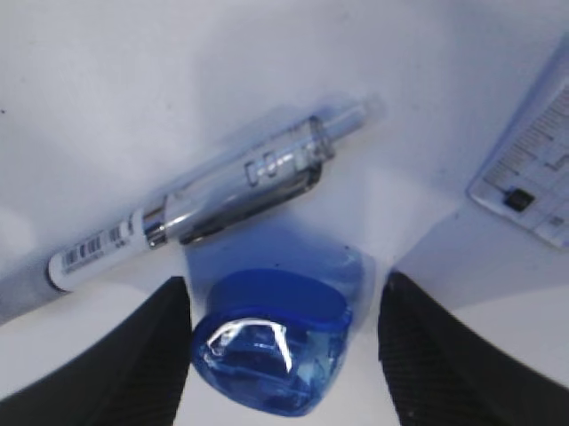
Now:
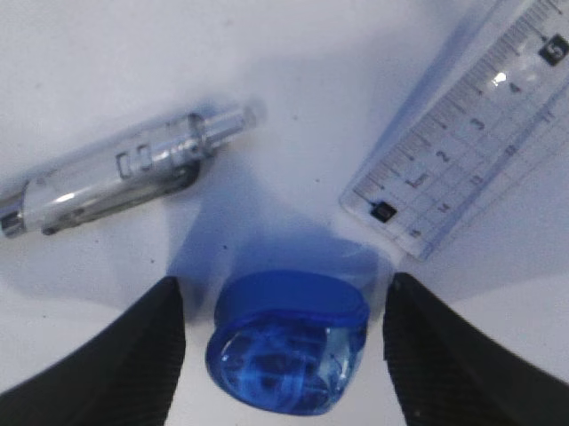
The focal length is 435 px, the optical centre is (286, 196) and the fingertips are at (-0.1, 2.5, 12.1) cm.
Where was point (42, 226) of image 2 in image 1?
[180, 237]
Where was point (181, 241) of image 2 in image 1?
[307, 243]
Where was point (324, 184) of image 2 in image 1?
[450, 175]
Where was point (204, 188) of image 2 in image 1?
[329, 188]
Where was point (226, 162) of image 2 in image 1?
[348, 160]
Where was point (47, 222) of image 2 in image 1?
[184, 232]
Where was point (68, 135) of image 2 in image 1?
[202, 147]
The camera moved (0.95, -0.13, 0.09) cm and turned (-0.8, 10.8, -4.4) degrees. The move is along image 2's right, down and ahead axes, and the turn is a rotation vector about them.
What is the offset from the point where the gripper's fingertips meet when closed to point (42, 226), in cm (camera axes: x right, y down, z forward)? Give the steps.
Same point in image 1: (180, 237)
Lens distortion: small
Without the rotation = (180, 237) rotated by (0.8, -10.8, 4.4) degrees = (85, 221)
Shift in x = 85 - 42 = 43 px
Pixels from centre = 85 - 286 = -201 px
Depth = (focal length * move right - pixels from centre * move ahead) / shift = (435 * 0.95 - (-201) * 0.09) / 43 = (413.25 - (-18.09)) / 43 = 431.34 / 43 = 10.0 cm
Right of the camera = (x - centre x) * depth / focal length = (42 - 286) * 10.0 / 435 = -5.6 cm
Down from the camera = (y - centre y) * depth / focal length = (226 - 196) * 10.0 / 435 = 0.7 cm
From the fingertips = (right, down, depth) - fingertips = (-5.6, 0.7, 10.0) - (-0.1, 2.5, 12.1) = (-5.5, -1.8, -2.1) cm
Between the fingers? no
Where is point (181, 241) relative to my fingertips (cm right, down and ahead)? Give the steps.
Same point in image 1: (307, 243)
Lens distortion: small
Without the rotation = (307, 243) rotated by (0.8, -10.8, 4.4) degrees = (221, 236)
Shift in x = 221 - 181 = 40 px
Pixels from centre = 221 - 286 = -65 px
Depth = (focal length * move right - pixels from centre * move ahead) / shift = (435 * 0.95 - (-65) * 0.09) / 40 = (413.25 - (-5.85)) / 40 = 419.1 / 40 = 10.5 cm
Right of the camera = (x - centre x) * depth / focal length = (181 - 286) * 10.5 / 435 = -2.5 cm
Down from the camera = (y - centre y) * depth / focal length = (241 - 196) * 10.5 / 435 = 1.1 cm
From the fingertips = (right, down, depth) - fingertips = (-2.5, 1.1, 10.5) - (-0.1, 2.5, 12.1) = (-2.4, -1.4, -1.6) cm
Between the fingers? no
